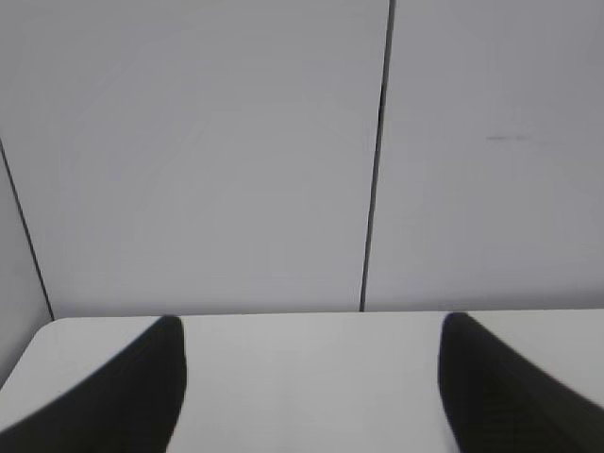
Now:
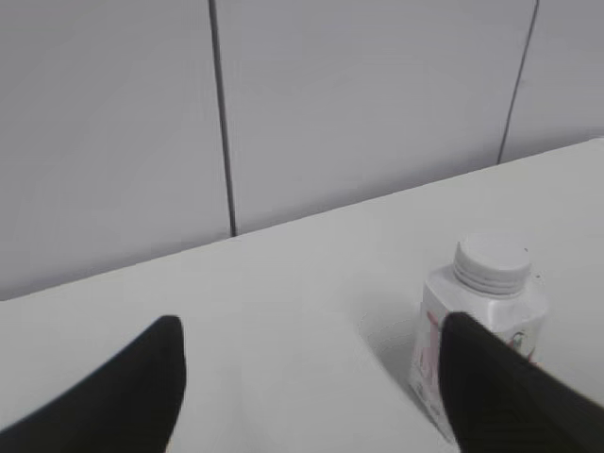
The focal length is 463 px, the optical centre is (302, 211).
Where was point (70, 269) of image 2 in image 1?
[250, 304]
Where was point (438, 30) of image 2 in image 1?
[597, 179]
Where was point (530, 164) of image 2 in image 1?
out of view
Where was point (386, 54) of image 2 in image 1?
[539, 192]
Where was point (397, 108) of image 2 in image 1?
[543, 236]
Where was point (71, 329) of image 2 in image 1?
[243, 353]
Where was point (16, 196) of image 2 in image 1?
[230, 250]
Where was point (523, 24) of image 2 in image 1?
out of view
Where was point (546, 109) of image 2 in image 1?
out of view
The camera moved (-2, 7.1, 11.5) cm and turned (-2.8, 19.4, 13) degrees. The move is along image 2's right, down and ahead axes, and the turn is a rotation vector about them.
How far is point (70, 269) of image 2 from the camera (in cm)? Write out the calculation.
In image 1: (250, 304)
Lens distortion: small
Without the rotation = (250, 304) rotated by (2.8, -19.4, -13) degrees = (104, 317)
Shift in y = 317 - 269 = 48 px
Pixels from centre = 317 - 211 = 106 px
Depth = (focal length * move down - pixels from centre * move ahead) / shift = (463 * 7.1 - 106 * 11.5) / 48 = (3287.3 - 1219) / 48 = 2068.3 / 48 = 43.1 cm
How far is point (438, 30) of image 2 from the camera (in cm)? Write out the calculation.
In image 1: (597, 179)
Lens distortion: small
Without the rotation = (597, 179) rotated by (2.8, -19.4, -13) degrees = (397, 121)
Shift in y = 121 - 30 = 91 px
Pixels from centre = 121 - 211 = -90 px
Depth = (focal length * move down - pixels from centre * move ahead) / shift = (463 * 7.1 - (-90) * 11.5) / 91 = (3287.3 - (-1035)) / 91 = 4322.3 / 91 = 47.5 cm
